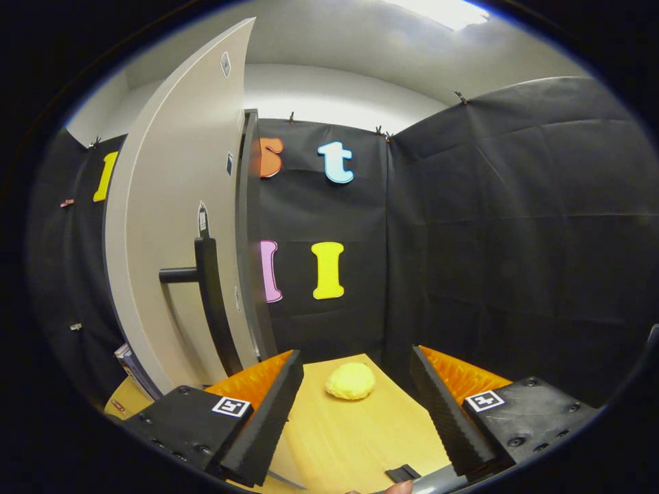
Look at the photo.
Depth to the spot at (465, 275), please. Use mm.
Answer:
About 673 mm from the camera.
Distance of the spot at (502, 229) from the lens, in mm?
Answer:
Roughly 533 mm.
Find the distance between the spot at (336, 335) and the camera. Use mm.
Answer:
I'd estimate 1058 mm.
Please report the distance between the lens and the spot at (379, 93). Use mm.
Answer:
I'd estimate 1249 mm.
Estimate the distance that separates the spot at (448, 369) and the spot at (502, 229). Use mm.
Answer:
It comes to 666 mm.
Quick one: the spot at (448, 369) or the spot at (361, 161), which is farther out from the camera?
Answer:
Probably the spot at (361, 161).
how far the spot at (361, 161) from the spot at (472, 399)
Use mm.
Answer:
Looks like 1237 mm.
